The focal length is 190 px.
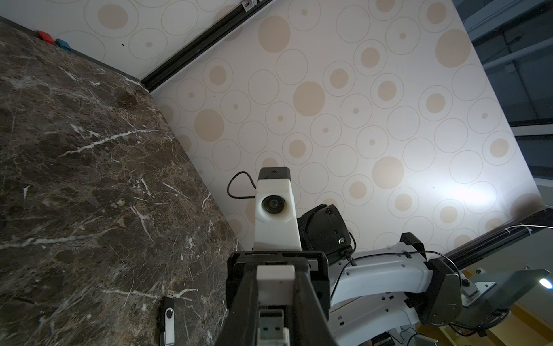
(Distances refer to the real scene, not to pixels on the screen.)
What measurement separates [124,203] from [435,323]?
583 millimetres

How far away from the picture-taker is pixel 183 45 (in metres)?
0.62

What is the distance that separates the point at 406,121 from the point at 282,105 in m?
0.41

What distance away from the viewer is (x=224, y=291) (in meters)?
0.45

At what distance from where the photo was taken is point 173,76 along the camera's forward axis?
2.183ft

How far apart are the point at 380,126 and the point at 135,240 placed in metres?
0.71

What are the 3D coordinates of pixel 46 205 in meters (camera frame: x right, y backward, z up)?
(-0.279, -0.235, -0.038)

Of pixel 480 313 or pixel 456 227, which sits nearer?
pixel 480 313

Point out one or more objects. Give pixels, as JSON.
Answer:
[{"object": "plug", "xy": [271, 321]}]

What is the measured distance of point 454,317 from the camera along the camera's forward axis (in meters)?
0.35

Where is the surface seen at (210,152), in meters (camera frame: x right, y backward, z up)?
(-0.228, -0.690, 0.067)

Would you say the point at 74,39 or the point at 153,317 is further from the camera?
the point at 74,39

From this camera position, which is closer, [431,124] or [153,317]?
[153,317]

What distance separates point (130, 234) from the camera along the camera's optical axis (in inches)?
12.42

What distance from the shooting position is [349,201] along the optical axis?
0.68 m

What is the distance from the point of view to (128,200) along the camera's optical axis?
0.34 metres

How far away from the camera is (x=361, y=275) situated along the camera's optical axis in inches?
12.32

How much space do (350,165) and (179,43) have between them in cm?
66.3
